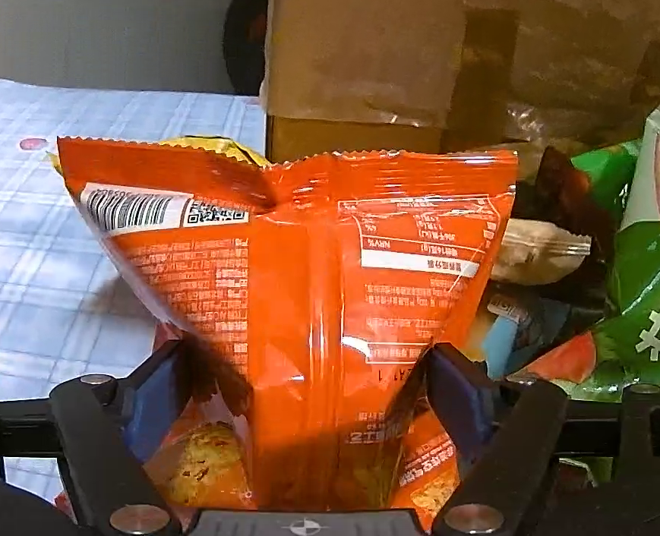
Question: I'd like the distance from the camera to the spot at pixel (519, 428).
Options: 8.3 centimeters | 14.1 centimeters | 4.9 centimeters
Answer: 8.3 centimeters

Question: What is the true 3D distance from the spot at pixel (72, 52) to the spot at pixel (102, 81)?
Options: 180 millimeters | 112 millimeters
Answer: 112 millimeters

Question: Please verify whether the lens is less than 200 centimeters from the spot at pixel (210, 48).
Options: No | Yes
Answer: Yes

